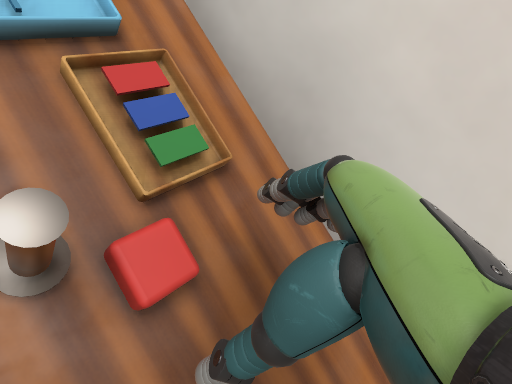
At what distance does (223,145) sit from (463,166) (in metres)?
0.406

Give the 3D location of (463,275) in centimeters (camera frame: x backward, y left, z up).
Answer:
(-7.4, -5.0, -2.0)

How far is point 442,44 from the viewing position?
1.457ft

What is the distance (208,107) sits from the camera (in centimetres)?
33.3

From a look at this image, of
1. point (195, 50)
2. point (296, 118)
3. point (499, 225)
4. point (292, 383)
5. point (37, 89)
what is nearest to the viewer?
point (37, 89)

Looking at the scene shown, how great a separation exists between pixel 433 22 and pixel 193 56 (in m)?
0.352

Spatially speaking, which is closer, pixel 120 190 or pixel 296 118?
pixel 120 190

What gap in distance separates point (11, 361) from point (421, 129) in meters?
0.565

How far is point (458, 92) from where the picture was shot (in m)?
0.453

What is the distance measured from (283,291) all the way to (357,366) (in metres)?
0.273

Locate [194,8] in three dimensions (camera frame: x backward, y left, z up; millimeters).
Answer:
(-721, 145, 433)

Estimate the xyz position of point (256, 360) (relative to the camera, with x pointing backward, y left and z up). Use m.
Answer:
(-0.121, 0.000, -0.067)

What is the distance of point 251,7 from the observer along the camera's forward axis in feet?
2.042

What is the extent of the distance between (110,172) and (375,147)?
471mm

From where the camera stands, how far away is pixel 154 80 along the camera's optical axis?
0.277 m

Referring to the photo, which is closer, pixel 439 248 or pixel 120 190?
pixel 439 248

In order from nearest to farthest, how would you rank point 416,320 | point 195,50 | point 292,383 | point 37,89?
point 416,320 → point 37,89 → point 292,383 → point 195,50

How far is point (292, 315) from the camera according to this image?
0.333ft

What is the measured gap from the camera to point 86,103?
0.241 metres

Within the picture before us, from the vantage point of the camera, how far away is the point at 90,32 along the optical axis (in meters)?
0.276

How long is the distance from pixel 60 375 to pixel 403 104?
54.9 cm

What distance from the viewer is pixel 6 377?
170 millimetres

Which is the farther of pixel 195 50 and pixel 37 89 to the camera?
pixel 195 50
